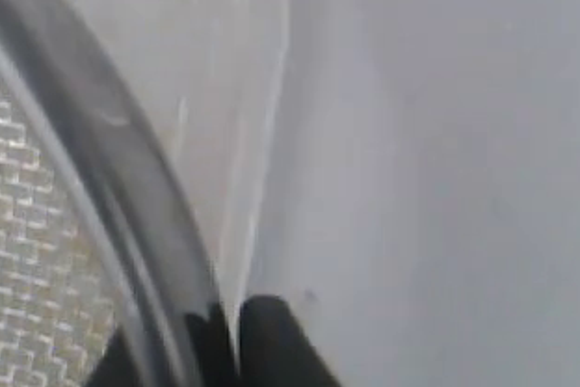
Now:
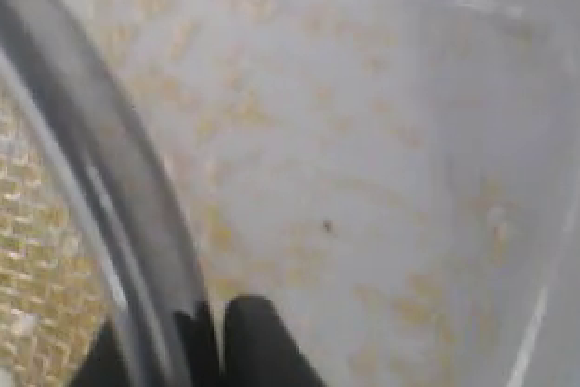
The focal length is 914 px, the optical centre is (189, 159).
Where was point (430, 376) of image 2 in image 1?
hidden
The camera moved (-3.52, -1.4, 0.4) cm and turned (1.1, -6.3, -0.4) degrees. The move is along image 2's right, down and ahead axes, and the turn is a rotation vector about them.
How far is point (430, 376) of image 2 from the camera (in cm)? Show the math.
Match in image 1: hidden, so can't triangulate
Depth by eye ~ 17.6 cm
